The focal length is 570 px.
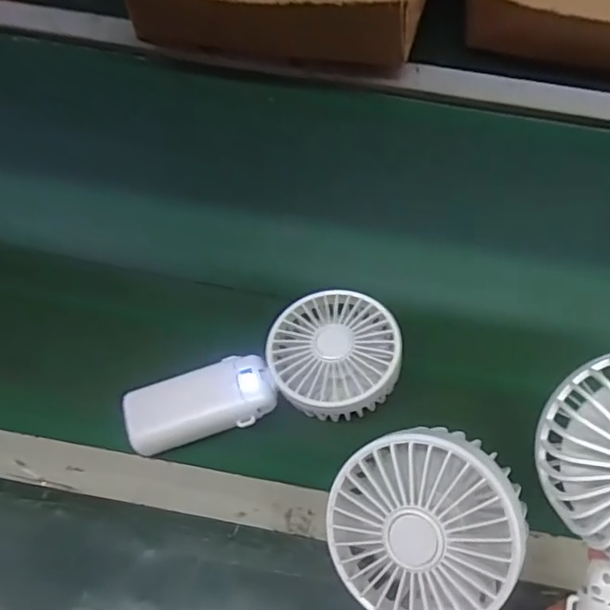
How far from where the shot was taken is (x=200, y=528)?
13.62 inches

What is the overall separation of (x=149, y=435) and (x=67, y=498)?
6.1cm

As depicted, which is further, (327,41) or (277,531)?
(327,41)

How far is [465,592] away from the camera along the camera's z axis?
218 mm

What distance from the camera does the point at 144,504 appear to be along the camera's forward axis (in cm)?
36.6

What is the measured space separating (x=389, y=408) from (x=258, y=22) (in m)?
0.382

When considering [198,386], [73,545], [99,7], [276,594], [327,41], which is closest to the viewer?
[276,594]

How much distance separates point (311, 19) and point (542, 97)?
0.729 ft

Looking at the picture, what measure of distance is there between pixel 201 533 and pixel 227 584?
3.5 centimetres

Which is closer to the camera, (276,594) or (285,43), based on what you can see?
(276,594)

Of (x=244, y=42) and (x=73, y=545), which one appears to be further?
(x=244, y=42)

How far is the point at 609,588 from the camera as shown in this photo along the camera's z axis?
8.10 inches

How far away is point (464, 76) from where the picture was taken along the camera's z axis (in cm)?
57.5

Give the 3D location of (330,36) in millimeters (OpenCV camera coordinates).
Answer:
(29, -240, 567)

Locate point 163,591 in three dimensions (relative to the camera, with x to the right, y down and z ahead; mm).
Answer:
(-81, 168, 329)

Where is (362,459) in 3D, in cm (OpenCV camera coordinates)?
(2.6, 6.9, 24.4)

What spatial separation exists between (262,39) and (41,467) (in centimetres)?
41.8

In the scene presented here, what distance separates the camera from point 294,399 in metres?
0.371

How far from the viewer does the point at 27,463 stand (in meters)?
0.390

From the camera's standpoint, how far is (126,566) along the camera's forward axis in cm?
34.1

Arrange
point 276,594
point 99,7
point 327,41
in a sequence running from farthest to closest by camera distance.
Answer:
point 99,7 → point 327,41 → point 276,594

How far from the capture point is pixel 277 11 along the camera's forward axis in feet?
1.845

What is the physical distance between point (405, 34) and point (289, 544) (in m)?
0.467
